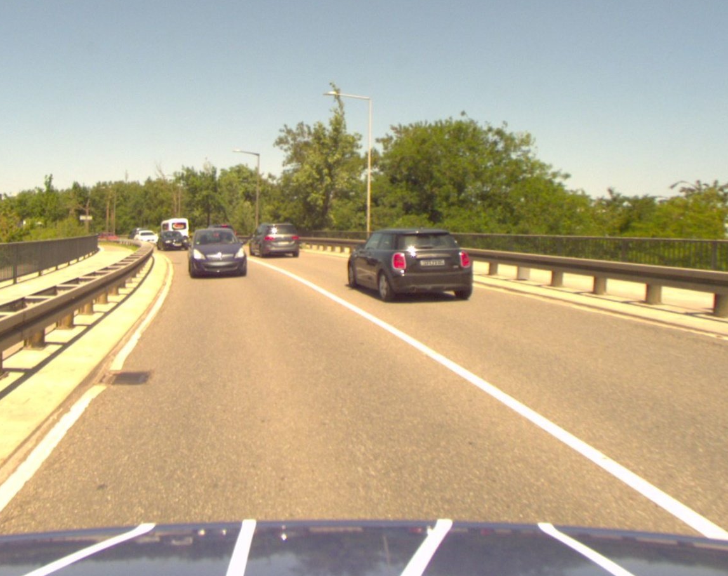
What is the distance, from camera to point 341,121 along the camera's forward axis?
40130mm

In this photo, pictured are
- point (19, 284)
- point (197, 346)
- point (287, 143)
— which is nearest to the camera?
point (197, 346)

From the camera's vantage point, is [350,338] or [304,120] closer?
[350,338]

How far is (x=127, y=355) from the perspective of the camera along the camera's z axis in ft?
23.4

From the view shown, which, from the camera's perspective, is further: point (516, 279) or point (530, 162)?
point (530, 162)

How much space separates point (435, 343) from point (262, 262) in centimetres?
1583

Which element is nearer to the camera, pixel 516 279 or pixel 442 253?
pixel 442 253

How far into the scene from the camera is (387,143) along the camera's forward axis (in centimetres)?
4367

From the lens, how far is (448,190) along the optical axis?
3316 cm

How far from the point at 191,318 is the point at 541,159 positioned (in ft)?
97.4

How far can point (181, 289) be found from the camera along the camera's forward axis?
14674mm

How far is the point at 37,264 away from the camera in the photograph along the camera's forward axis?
1467 centimetres

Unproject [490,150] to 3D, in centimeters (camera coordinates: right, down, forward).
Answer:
(704, -807, 3513)

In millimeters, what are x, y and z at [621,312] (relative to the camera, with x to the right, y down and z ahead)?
(4068, 336, 10572)

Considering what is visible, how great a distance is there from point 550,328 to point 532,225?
82.5 ft

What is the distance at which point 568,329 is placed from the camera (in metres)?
9.56

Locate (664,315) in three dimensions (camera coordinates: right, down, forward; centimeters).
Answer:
(445, 37, 1004)

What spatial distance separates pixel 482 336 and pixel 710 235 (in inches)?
1330

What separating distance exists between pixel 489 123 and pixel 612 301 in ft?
87.7

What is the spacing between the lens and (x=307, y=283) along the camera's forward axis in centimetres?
1556

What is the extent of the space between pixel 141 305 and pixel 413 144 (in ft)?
96.6

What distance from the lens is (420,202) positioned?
34816 millimetres

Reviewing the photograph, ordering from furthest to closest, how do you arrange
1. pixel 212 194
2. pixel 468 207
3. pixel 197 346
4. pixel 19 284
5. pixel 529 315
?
pixel 212 194 > pixel 468 207 > pixel 19 284 > pixel 529 315 > pixel 197 346
